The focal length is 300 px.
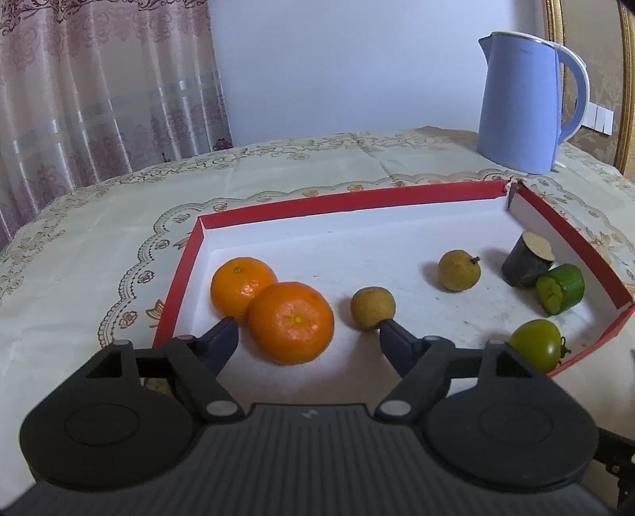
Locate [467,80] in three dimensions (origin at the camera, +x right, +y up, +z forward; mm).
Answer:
(551, 600, 802)

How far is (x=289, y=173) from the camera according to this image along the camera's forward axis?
389 millimetres

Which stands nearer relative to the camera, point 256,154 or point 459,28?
point 256,154

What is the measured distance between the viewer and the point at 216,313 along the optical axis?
0.192m

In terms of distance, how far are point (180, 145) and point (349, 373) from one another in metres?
1.106

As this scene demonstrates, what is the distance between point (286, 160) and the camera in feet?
1.413

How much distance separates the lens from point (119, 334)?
181mm

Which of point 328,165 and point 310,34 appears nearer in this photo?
point 328,165

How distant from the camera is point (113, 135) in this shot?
0.683 metres

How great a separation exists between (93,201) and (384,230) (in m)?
0.468

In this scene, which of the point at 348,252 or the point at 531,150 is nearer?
the point at 348,252

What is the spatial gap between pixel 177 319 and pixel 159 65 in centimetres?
105.4

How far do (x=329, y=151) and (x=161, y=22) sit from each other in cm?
91.8

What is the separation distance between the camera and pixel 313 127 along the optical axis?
1064 millimetres

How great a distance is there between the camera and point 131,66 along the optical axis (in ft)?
2.153

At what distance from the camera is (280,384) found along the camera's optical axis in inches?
5.82

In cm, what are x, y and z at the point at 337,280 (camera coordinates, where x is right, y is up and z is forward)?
(2.0, -2.0, 20.9)
